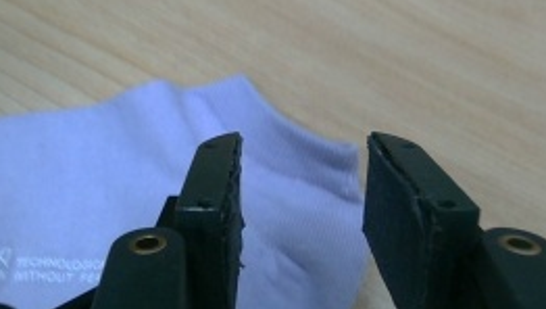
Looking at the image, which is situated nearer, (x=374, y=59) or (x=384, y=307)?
(x=384, y=307)

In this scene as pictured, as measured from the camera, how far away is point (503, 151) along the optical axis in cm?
15.6

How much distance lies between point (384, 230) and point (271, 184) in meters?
0.068

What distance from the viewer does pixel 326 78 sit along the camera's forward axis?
0.175 meters

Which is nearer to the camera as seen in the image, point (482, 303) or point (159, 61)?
point (482, 303)

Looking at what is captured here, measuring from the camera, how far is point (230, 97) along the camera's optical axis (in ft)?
0.554

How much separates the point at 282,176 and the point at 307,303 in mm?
43

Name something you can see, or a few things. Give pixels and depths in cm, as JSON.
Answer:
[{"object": "sock", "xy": [34, 205], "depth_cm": 15.1}]

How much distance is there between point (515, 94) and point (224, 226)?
140 mm

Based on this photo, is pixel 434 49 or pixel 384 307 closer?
pixel 384 307

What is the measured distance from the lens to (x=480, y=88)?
0.170m

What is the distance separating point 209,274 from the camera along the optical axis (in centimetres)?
7.3

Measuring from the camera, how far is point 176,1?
0.659 feet

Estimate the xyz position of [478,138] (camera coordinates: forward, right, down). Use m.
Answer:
(0.159, 0.072, -0.006)

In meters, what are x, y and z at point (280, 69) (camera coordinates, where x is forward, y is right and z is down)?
(0.178, 0.003, -0.033)

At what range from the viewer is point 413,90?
17.1cm

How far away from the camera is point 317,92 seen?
17.2 cm

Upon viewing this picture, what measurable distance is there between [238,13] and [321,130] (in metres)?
0.070
